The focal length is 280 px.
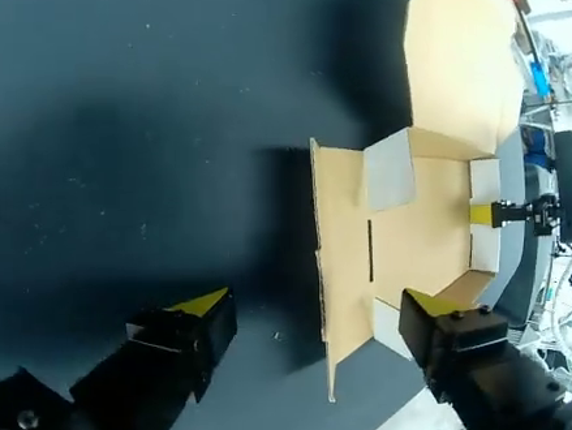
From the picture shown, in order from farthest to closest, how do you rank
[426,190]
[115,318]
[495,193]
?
[495,193] → [426,190] → [115,318]

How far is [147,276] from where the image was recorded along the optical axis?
11.1 cm

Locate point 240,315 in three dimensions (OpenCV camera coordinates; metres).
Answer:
(-0.025, 0.053, 0.136)

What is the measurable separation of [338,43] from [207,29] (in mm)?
93

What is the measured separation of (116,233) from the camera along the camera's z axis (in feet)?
0.339

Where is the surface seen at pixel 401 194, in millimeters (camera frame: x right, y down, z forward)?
(67, -11, 148)

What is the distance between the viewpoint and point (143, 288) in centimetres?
11.0

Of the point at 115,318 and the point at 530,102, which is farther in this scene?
the point at 530,102

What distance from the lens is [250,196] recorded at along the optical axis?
0.449ft

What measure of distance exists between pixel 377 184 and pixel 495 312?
1.304 metres

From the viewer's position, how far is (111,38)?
0.092 meters

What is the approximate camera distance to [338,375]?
0.176 m

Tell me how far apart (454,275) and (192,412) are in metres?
0.284

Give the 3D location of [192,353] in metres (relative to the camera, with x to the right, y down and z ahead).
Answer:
(-0.029, 0.041, 0.071)

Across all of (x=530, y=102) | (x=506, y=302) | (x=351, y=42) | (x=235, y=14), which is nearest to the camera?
(x=235, y=14)

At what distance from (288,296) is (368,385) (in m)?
0.129

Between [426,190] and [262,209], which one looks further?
[426,190]

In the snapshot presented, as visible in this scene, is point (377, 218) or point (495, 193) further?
point (495, 193)

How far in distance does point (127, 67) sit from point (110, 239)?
0.256ft

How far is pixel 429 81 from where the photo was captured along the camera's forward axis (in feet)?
0.417

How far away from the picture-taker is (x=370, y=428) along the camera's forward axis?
0.207 m

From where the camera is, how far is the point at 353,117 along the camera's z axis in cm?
17.1

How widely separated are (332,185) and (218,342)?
0.360 feet
